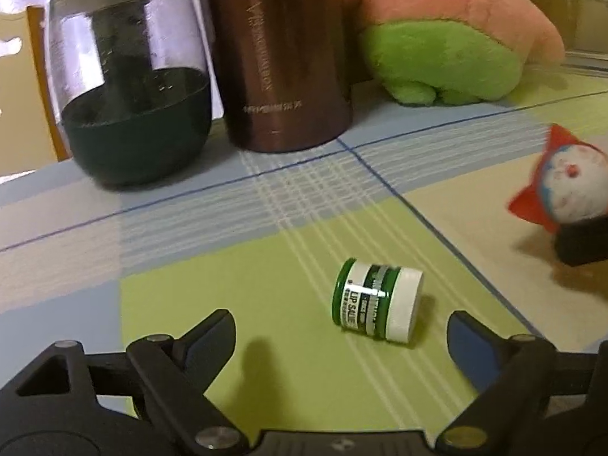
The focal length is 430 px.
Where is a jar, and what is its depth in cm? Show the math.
Position in the image: (377, 300)
Opposite edges: (333, 293), (417, 308)
Size in pixels = √((417 - 333)² + (308 - 293)²) = 85 px
Actual size ≈ 3.4 cm
Distance = focal length · actual size / size in pixels = 430 · 3.4 / 85 = 17.2 cm
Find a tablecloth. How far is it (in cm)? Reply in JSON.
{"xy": [71, 251], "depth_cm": 23.0}
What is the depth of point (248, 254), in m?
0.22
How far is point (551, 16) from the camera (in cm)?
42.2
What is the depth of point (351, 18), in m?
0.35
